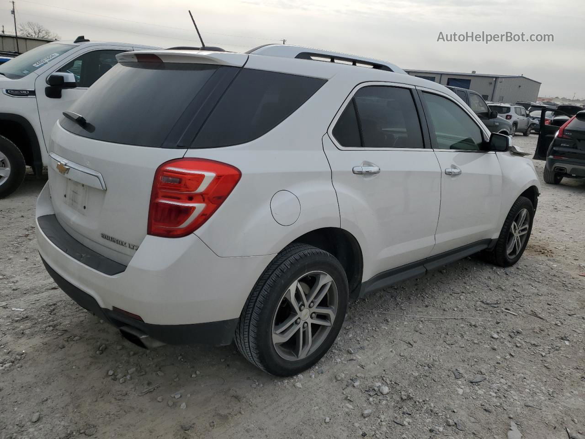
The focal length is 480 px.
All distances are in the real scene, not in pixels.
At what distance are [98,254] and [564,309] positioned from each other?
3.64m

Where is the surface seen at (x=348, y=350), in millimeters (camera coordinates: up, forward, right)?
(-854, 3113, 365)

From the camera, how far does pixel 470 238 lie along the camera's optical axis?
3.98 meters

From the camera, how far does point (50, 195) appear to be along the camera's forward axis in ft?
9.52

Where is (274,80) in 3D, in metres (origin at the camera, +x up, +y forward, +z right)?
(0.74, 2.52, -0.10)

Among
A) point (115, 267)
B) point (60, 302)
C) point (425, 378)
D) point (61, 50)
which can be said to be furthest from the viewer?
point (61, 50)

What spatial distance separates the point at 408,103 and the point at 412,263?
113 cm

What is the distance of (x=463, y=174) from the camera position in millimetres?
3627

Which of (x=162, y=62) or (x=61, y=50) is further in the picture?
(x=61, y=50)

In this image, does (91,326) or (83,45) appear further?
(83,45)

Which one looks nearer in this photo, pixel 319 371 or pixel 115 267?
pixel 115 267

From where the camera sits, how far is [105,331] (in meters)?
3.12

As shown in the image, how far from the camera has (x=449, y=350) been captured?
3195 mm

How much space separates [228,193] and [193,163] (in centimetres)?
20

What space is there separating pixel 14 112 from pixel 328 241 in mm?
4764

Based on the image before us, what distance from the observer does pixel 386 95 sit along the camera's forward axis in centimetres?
315

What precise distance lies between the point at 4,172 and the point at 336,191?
16.1 feet

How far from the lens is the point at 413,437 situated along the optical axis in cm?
239

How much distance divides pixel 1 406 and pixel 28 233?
2.77 meters

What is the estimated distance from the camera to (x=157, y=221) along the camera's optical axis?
2.13 meters

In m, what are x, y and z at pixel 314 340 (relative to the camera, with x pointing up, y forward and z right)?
(-0.73, 2.86, 0.13)

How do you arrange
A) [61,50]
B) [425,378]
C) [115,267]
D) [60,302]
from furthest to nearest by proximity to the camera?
1. [61,50]
2. [60,302]
3. [425,378]
4. [115,267]

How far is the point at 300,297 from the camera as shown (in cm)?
266
